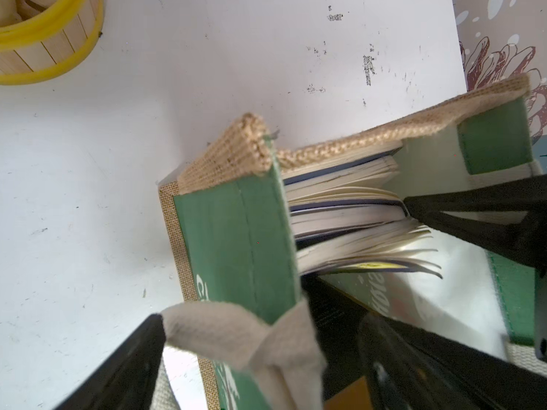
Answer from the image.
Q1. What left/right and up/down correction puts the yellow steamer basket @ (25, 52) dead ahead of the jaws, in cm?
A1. Jog 17.9 cm to the left and 8.7 cm up.

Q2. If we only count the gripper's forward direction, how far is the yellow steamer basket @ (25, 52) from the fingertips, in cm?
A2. 14.9 cm from the fingertips.

